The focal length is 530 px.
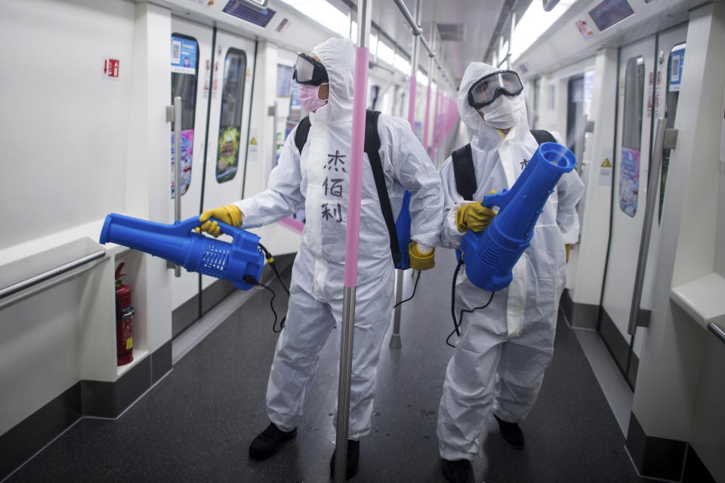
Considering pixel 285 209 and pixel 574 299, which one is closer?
pixel 285 209

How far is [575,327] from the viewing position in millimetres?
4320

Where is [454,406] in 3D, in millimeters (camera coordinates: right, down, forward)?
(409, 736, 2352)

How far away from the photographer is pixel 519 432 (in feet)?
8.86

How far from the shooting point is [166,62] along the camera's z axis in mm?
2809

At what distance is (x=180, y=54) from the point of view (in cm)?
330

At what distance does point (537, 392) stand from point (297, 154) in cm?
159

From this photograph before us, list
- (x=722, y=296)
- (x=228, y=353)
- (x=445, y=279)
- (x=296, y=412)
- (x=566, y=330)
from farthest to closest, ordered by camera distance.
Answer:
(x=445, y=279) → (x=566, y=330) → (x=228, y=353) → (x=296, y=412) → (x=722, y=296)

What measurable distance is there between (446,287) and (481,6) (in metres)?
2.56

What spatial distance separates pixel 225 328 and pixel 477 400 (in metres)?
2.24

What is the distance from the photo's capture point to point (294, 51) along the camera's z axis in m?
4.97

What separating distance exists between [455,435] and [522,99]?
4.99 feet

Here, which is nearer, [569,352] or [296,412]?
[296,412]

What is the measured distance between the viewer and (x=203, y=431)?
105 inches

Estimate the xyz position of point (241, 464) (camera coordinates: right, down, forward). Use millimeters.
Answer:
(-560, 1030, 2436)

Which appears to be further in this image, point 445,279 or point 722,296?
point 445,279

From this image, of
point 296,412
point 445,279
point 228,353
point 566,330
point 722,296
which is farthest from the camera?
point 445,279

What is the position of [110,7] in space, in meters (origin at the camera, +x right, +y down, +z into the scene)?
(-1.20, -1.11, 2.51)

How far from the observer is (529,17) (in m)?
4.26

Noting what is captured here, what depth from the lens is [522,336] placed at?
2.36 metres

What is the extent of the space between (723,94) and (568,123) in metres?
3.80

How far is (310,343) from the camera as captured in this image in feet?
7.84

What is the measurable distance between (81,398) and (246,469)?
997mm
